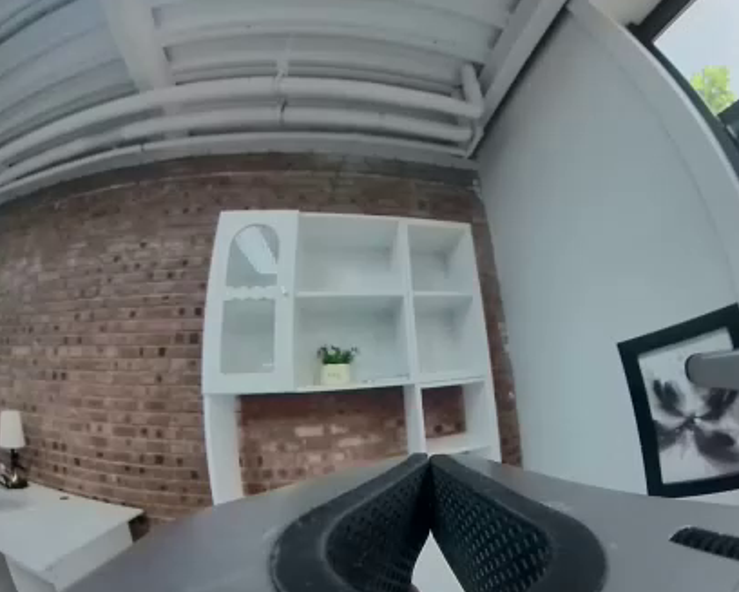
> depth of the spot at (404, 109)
roughly 1355 millimetres
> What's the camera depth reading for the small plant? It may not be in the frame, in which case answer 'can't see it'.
roughly 1042 millimetres
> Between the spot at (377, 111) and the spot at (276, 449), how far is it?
roughly 1671 millimetres
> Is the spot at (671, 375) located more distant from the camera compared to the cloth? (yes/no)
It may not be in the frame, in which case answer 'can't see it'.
can't see it
